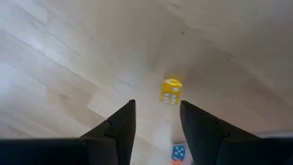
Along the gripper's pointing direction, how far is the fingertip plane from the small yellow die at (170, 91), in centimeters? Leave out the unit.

0.8

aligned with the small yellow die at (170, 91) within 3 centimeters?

Yes.

